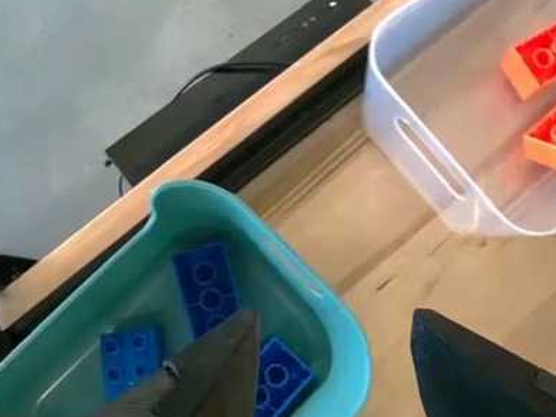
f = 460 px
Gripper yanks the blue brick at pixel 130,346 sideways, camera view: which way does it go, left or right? right
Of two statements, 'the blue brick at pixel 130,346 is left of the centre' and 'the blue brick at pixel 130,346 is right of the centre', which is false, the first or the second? the second
